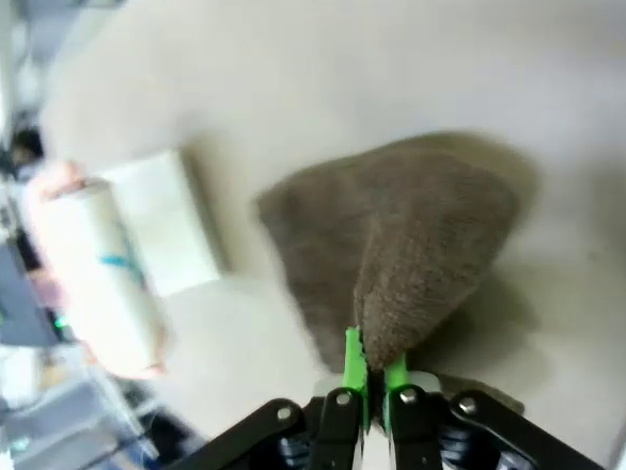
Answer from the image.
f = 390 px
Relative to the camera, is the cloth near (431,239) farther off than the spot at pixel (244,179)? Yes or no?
no
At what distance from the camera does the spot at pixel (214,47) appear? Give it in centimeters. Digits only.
21.5
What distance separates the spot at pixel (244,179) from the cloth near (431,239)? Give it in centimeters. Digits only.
14.7
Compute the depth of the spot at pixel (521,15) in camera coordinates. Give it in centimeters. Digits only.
11.0
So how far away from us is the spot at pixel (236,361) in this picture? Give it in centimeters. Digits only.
36.1
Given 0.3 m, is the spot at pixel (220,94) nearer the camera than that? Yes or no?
yes
